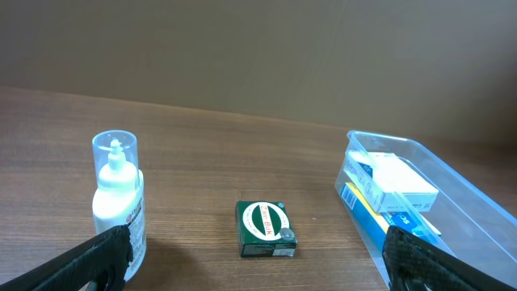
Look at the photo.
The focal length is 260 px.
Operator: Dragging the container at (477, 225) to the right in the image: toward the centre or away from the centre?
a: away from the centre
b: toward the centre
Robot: a
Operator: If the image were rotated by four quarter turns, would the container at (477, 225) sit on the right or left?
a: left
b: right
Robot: b
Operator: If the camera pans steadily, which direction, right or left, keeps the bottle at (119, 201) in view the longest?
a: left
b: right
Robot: a
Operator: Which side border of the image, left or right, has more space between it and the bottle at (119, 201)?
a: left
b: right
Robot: b
